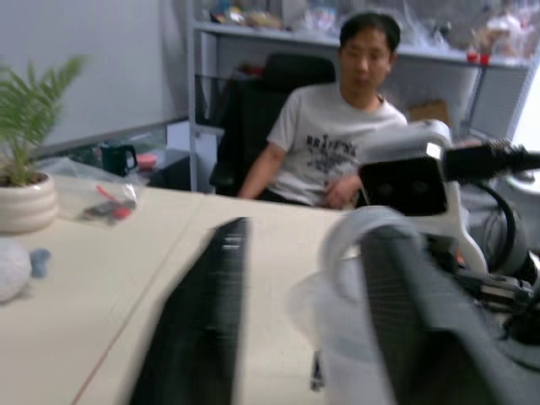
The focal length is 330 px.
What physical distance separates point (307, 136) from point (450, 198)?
3.310 feet

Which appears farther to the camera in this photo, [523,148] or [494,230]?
[494,230]

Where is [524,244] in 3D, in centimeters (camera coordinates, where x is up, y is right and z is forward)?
(-3.2, 19.5, 25.3)

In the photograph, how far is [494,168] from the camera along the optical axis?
15.4cm

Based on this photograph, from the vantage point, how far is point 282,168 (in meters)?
1.238

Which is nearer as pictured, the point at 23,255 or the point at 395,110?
the point at 23,255

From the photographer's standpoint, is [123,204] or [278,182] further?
[278,182]

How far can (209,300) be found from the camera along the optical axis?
6.4 centimetres

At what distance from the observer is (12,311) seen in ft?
1.172

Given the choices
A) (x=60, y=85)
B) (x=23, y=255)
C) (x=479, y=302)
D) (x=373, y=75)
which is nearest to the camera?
(x=479, y=302)

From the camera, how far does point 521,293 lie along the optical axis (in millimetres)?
140

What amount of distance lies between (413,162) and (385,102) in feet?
3.639

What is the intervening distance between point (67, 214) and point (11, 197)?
92mm

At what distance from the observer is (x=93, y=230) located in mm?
539

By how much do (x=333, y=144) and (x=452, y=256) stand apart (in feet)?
3.372

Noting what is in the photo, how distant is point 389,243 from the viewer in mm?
77

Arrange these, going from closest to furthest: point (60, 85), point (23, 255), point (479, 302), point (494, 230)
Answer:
1. point (479, 302)
2. point (494, 230)
3. point (23, 255)
4. point (60, 85)

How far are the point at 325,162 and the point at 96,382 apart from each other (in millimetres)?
1002

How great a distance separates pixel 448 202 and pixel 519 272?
0.156 metres

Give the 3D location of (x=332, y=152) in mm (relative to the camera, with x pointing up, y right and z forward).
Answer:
(178, 218, 1162)

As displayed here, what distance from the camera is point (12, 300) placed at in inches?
14.65

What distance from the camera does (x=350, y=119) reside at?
1123mm

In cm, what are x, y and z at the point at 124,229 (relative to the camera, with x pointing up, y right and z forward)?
(-4.4, -24.5, 55.7)
